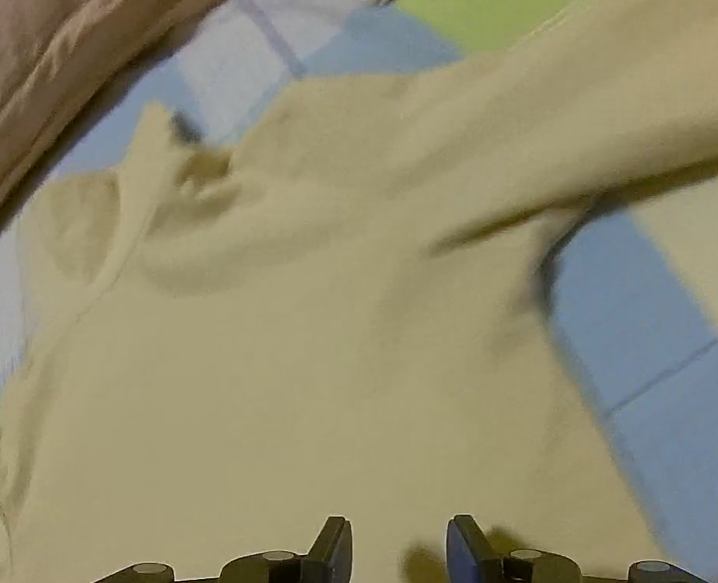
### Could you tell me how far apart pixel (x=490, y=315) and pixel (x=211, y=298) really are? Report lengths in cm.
15 centimeters

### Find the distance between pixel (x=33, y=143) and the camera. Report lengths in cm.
44 centimeters

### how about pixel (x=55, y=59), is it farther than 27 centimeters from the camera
Yes

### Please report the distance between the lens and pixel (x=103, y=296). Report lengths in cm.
34 centimeters

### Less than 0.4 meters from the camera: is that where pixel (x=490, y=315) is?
Yes

